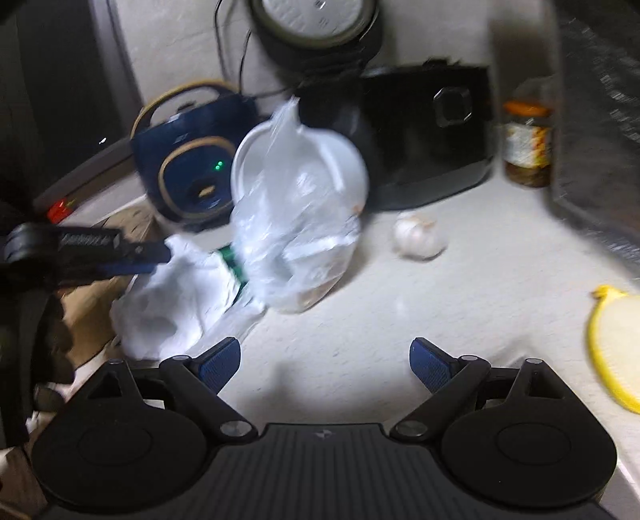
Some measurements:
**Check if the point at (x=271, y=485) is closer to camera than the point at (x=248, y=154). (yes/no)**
yes

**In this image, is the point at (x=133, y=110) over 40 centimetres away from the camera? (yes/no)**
yes

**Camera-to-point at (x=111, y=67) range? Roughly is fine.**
43 centimetres

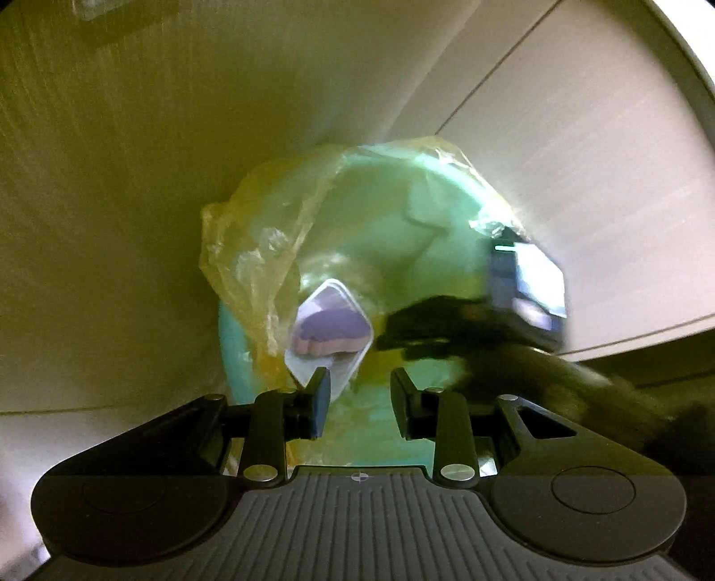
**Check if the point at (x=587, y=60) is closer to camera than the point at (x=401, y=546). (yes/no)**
no

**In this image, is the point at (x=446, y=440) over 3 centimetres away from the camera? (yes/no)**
yes

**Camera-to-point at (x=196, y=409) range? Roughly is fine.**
8 centimetres

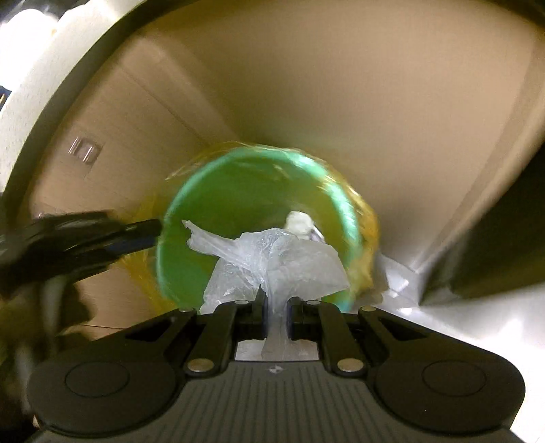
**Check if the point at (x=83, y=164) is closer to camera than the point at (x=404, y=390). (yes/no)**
no

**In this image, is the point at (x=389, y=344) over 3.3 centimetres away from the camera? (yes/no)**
yes

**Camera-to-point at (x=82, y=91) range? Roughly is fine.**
20 centimetres

